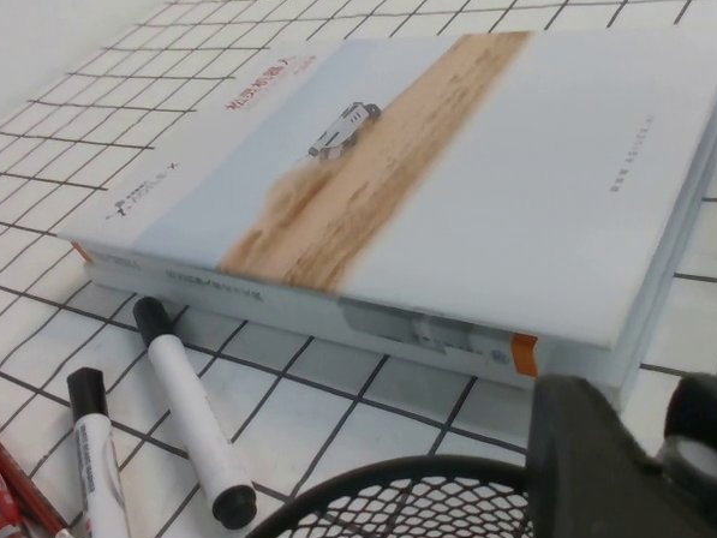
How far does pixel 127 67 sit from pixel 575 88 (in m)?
0.457

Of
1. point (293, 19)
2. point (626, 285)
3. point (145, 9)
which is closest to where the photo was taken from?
point (626, 285)

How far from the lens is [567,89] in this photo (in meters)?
0.345

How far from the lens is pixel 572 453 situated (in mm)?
89

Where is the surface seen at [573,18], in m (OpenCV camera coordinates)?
(0.138, -0.161, 0.474)

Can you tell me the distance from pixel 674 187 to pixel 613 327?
0.073 m

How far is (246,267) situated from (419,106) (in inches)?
5.21

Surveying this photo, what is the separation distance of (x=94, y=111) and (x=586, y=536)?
0.609 m

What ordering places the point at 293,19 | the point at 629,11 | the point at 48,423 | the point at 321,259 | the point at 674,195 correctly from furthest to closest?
the point at 293,19 → the point at 629,11 → the point at 48,423 → the point at 321,259 → the point at 674,195

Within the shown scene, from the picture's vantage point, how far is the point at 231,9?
0.701 metres

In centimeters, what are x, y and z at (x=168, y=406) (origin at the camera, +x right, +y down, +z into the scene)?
(-8.2, 5.9, 31.3)

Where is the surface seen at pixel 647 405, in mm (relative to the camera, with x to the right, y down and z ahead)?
(96, 45, 245)

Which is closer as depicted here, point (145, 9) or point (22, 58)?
point (22, 58)

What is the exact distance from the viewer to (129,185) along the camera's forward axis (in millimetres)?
401

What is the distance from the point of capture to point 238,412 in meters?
0.299

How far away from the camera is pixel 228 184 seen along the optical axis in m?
0.371

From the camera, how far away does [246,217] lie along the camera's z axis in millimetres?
341

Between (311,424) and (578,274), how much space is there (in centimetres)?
11.5

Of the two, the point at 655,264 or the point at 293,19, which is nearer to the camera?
the point at 655,264

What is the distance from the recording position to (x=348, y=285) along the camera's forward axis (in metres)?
0.282

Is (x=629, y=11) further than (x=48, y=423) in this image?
Yes

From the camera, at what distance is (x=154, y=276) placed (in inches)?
14.14

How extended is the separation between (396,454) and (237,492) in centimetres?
5.8
